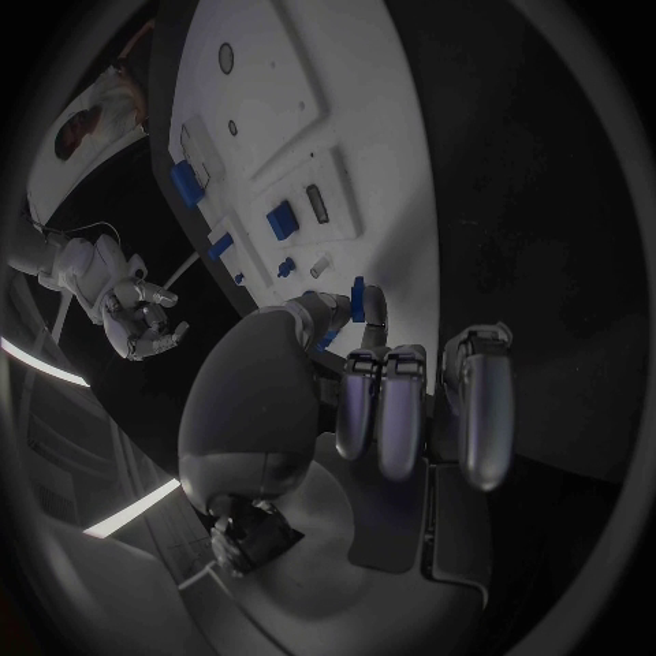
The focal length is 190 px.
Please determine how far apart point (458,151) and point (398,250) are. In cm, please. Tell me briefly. The estimated distance from point (398,250) to point (458,151) is 6.4 cm.
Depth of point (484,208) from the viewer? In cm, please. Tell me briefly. From the lens, point (484,208) is about 7.0 cm away.
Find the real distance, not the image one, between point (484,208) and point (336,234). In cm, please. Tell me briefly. Taking depth into account, point (484,208) and point (336,234) are 9.7 cm apart.
